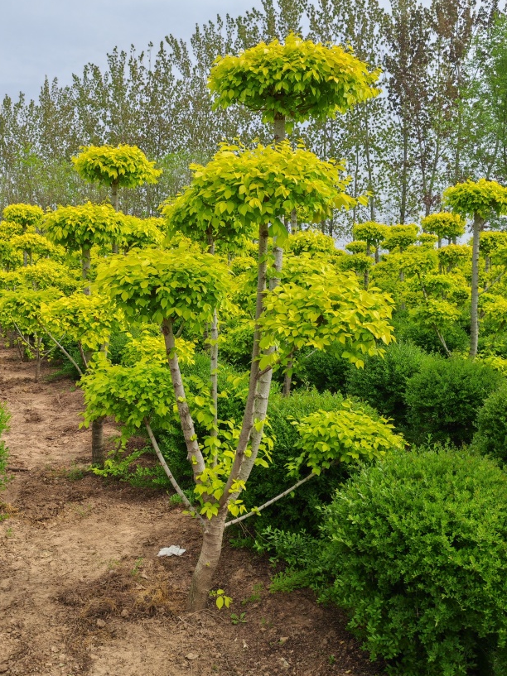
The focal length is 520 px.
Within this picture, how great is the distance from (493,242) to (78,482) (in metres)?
9.55

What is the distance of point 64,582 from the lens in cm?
380

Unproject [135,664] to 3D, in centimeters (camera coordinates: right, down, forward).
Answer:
(-68, 186, 302)

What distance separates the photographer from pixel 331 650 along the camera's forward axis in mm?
3071

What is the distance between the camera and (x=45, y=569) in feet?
13.0

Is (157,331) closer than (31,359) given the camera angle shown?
Yes

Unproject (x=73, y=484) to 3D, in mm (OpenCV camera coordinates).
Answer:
(-1910, 1550, 5549)

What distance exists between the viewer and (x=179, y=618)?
11.2ft

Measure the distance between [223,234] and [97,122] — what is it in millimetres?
27691

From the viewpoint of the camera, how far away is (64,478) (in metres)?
5.69

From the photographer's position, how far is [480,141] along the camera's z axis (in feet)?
63.7

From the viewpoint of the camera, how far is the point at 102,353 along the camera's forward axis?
540 cm

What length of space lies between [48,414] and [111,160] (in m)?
4.06

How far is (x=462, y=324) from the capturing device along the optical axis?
11.0 m

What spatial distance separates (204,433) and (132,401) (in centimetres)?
114

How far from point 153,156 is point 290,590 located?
25.6m

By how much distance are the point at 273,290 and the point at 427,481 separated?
1.42 meters

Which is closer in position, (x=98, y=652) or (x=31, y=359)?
(x=98, y=652)

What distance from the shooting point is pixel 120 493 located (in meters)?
5.35

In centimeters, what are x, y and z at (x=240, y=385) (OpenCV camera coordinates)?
(-13, 50, 543)

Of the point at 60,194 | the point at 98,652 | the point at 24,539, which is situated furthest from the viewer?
the point at 60,194

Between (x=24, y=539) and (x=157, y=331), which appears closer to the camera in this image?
(x=24, y=539)

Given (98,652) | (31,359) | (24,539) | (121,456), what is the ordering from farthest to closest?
(31,359) > (121,456) > (24,539) > (98,652)
